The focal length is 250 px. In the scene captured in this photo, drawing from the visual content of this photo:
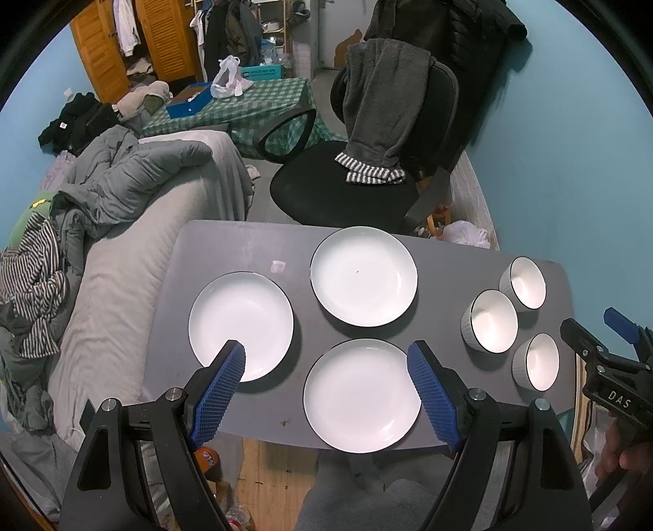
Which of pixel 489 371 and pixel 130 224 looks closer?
pixel 489 371

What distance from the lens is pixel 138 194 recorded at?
72.1 cm

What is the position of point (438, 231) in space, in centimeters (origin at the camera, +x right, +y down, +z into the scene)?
(46.6, -17.9, 94.7)

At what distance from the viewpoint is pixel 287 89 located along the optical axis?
49.65 inches

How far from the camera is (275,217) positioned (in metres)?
1.305

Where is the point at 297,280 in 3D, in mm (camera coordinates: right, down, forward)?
(-47, 8, 424)

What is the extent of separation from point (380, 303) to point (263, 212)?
3.546 ft

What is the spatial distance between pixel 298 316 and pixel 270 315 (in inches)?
1.79

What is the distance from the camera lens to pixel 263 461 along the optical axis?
83.2cm

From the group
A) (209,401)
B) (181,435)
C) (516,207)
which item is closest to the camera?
(181,435)

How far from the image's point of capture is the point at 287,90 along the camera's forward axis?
125.8 centimetres

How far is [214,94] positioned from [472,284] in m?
1.710

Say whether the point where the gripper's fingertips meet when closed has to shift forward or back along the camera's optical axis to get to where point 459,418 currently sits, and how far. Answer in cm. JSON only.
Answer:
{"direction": "back", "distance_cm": 6.6}

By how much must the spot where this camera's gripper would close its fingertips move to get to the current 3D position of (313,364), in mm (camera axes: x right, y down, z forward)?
(-17, 90, 204)

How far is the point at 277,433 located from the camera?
325 millimetres

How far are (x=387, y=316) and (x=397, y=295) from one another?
0.044 m

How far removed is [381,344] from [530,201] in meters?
0.721

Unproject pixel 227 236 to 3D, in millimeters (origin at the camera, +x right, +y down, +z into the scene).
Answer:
(-188, -75, 454)

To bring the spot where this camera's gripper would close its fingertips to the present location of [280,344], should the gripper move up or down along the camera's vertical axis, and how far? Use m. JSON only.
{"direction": "down", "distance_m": 0.070}

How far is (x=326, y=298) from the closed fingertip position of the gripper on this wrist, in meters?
0.262

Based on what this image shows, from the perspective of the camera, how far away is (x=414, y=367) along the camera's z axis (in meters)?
0.110

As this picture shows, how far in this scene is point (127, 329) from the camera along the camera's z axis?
60.2 centimetres

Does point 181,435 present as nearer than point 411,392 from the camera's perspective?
Yes

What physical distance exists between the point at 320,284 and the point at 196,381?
0.321m

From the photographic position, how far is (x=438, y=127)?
61.3 centimetres

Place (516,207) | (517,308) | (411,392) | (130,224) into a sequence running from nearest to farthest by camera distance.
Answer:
1. (411,392)
2. (517,308)
3. (516,207)
4. (130,224)

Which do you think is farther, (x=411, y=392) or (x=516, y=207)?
(x=516, y=207)
